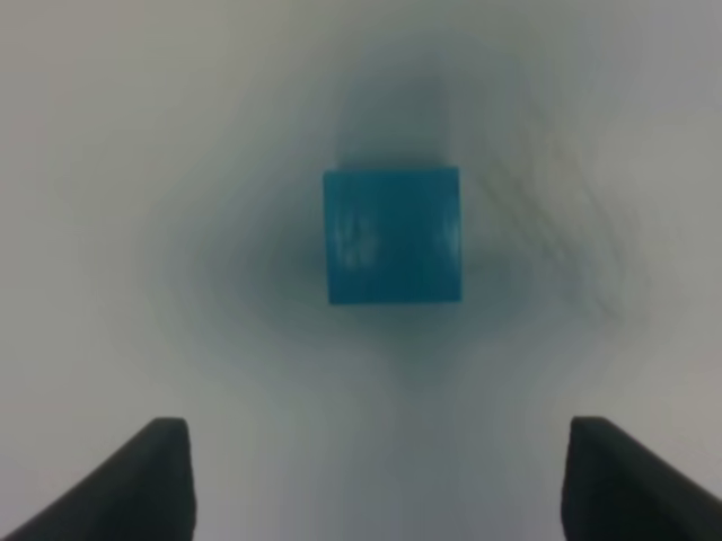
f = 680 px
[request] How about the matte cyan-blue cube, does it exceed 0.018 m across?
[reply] Yes
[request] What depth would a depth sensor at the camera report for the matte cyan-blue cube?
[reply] Approximately 0.207 m.
